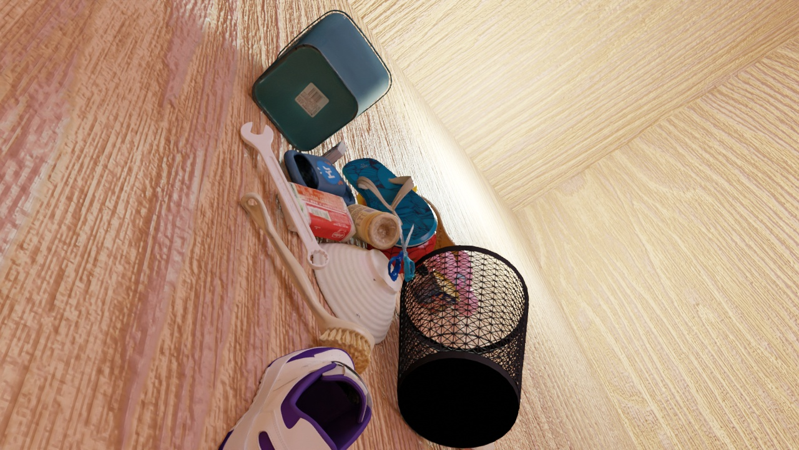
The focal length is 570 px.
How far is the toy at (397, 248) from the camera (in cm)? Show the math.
Edge pixels: (357, 192), (404, 278)
Physical size across the line of sight ≈ 18.2 cm
Apparent size = √((404 − 357)² + (278 − 192)²) = 98 px
Distance = focal length × physical size ÷ apparent size = 570 × 18.2 ÷ 98 = 105.9 cm
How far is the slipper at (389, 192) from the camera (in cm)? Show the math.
Edge pixels: (353, 160), (430, 238)
Physical size across the line of sight ≈ 19.7 cm
Apparent size = √((430 − 353)² + (238 − 160)²) = 110 px
Distance = focal length × physical size ÷ apparent size = 570 × 19.7 ÷ 110 = 102.1 cm
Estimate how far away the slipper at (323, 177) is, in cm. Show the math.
Edge pixels: (283, 161), (351, 190)
Physical size across the line of sight ≈ 12.6 cm
Apparent size = √((351 − 283)² + (190 − 161)²) = 74 px
Distance = focal length × physical size ÷ apparent size = 570 × 12.6 ÷ 74 = 97.1 cm
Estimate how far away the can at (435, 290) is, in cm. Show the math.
Edge pixels: (412, 292), (457, 292)
Physical size across the line of sight ≈ 9.1 cm
Apparent size = 457 − 412 = 45 px
Distance = focal length × physical size ÷ apparent size = 570 × 9.1 ÷ 45 = 115.3 cm
